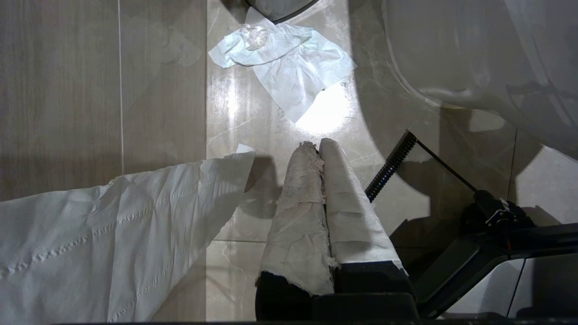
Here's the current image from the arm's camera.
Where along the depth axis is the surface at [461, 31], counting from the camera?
323 millimetres

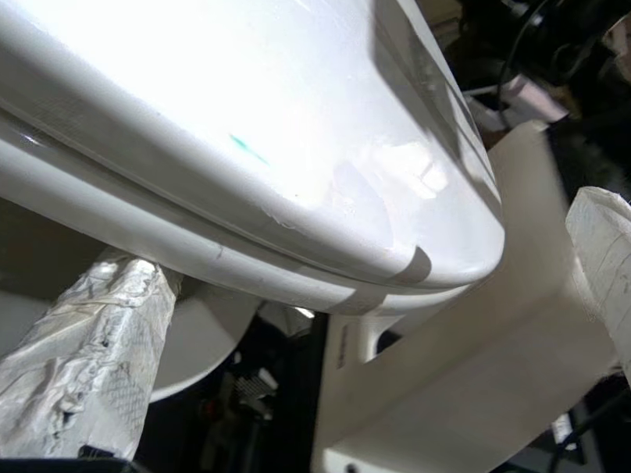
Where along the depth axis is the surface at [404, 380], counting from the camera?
330 millimetres

